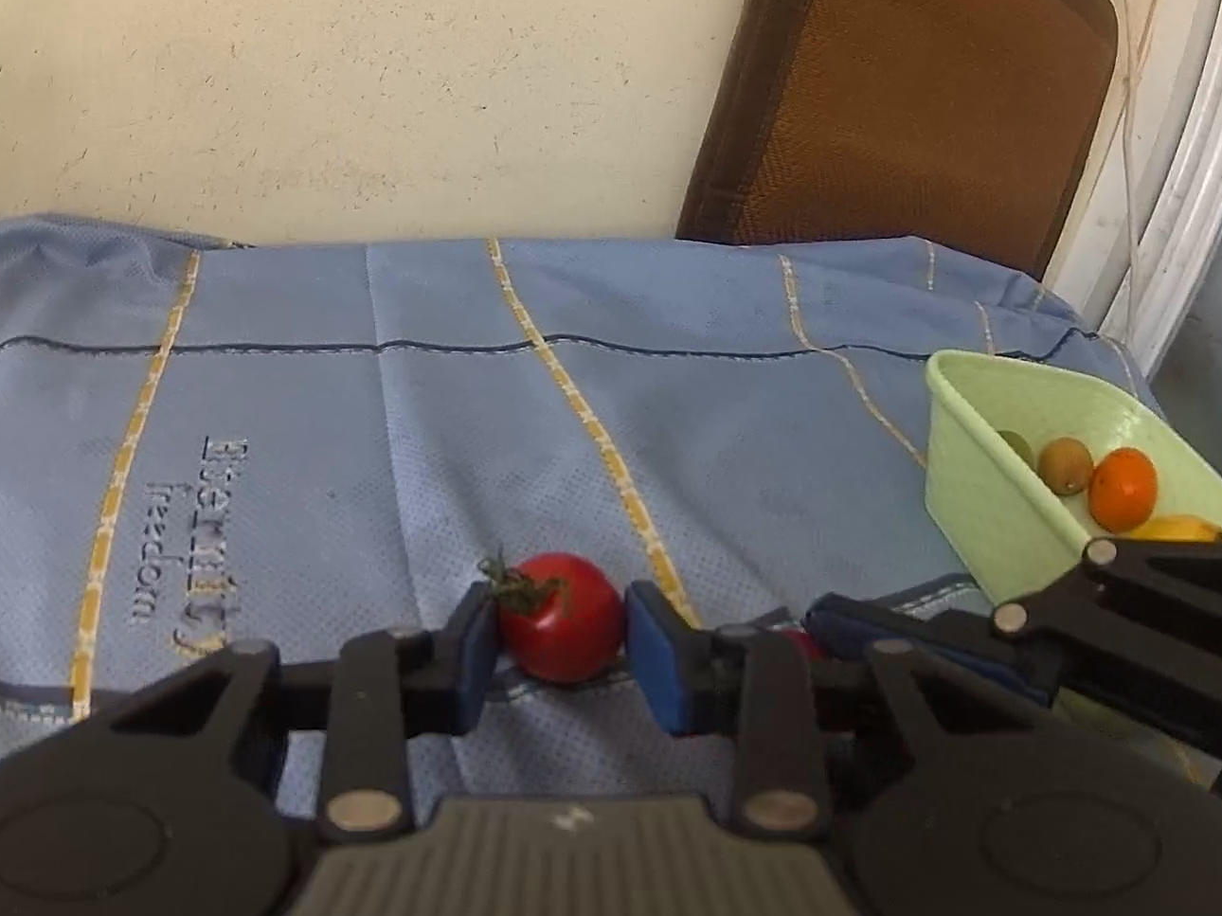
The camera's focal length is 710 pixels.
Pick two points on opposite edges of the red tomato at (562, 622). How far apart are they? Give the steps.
True span ≈ 2.9 cm
Edge pixels: (553, 552), (571, 685)
Span in pixels = √((571 − 553)² + (685 − 552)²) = 134 px
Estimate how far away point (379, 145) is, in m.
0.324
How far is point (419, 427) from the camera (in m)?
0.231
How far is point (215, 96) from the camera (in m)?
0.278
